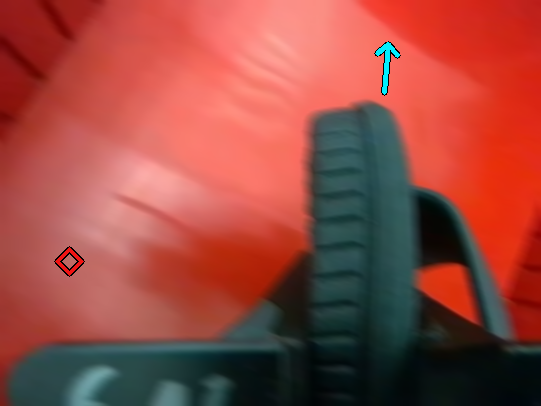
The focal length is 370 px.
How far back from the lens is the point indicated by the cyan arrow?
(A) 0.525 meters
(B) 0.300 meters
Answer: B
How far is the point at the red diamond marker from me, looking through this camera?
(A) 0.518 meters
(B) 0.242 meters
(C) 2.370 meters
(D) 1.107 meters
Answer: B
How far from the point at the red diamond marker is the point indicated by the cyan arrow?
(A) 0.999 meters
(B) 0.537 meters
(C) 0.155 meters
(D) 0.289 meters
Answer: D
